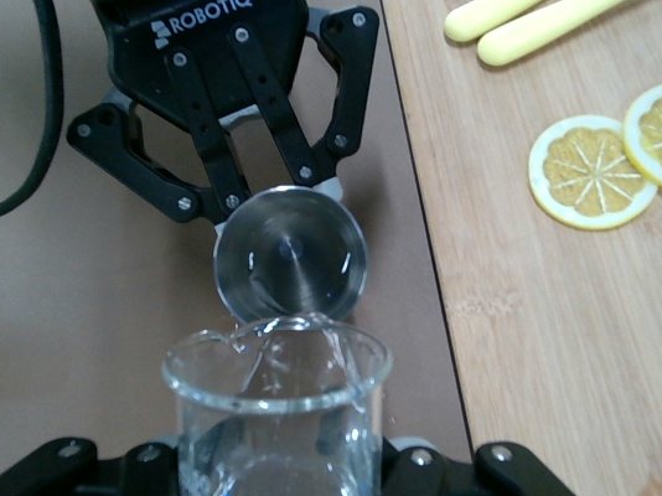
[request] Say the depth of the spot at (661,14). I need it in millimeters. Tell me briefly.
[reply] The spot at (661,14) lies at roughly 246mm from the camera.
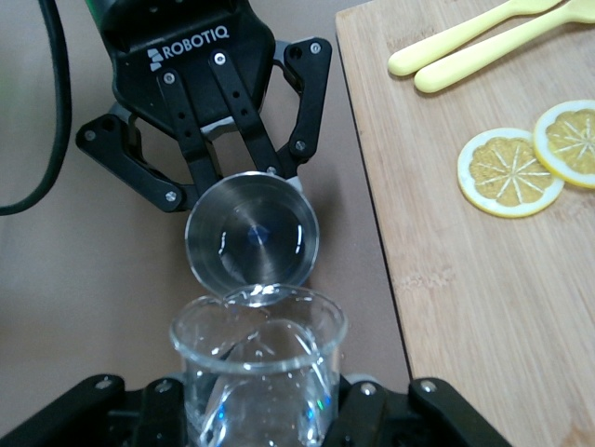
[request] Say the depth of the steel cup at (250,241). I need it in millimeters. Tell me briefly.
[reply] The steel cup at (250,241) lies at roughly 159mm from the camera.
